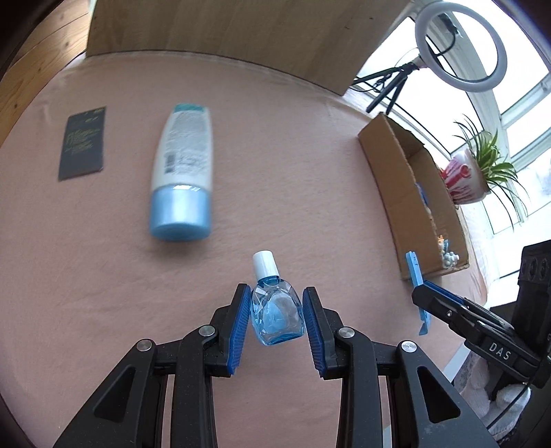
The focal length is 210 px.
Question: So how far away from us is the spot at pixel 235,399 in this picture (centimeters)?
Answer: About 11.6 centimeters.

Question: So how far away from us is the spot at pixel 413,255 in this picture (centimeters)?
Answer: About 16.5 centimeters.

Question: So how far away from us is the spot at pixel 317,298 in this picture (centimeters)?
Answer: About 10.4 centimeters.

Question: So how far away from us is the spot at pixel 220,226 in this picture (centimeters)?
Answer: About 16.3 centimeters.

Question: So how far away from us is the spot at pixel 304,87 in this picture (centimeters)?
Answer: About 32.4 centimeters.

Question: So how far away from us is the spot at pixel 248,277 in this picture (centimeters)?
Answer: About 15.8 centimeters.

